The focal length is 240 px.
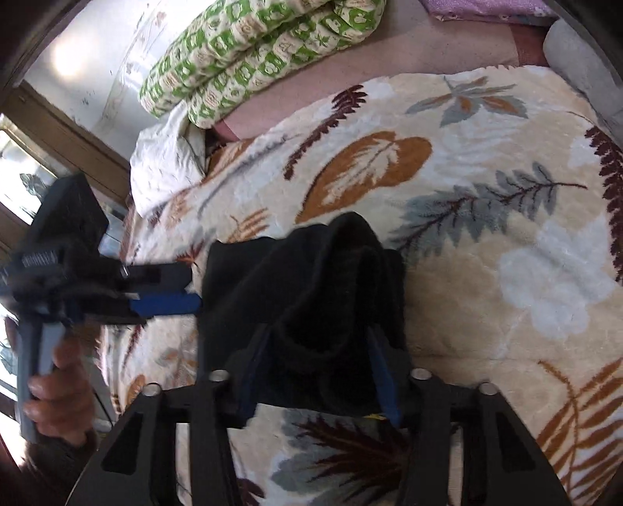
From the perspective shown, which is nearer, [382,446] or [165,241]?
[382,446]

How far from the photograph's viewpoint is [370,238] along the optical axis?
0.138 metres

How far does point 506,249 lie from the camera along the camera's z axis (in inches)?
5.10

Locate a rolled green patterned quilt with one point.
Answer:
[253, 51]

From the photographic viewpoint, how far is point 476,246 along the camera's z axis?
14.5 cm

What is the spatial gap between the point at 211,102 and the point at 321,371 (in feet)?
1.637

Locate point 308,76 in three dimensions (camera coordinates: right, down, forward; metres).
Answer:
(-0.015, -0.342, 0.326)

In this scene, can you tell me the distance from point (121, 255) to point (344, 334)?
1.010 m

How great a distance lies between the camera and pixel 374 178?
22.5cm

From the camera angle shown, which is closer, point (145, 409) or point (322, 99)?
point (145, 409)

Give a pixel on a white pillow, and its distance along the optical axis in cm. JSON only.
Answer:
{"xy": [164, 163], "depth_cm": 47.7}

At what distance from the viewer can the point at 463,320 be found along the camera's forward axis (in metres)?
0.132

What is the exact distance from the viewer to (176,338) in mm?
296

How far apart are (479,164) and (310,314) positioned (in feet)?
0.640

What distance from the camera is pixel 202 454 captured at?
4.1 centimetres

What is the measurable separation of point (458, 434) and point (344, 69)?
1.590 feet

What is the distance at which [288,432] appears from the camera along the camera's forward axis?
0.159m

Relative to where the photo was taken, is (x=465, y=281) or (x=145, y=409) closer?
(x=145, y=409)

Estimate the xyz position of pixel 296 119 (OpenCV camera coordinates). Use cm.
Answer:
(-4.1, -28.0, 39.0)
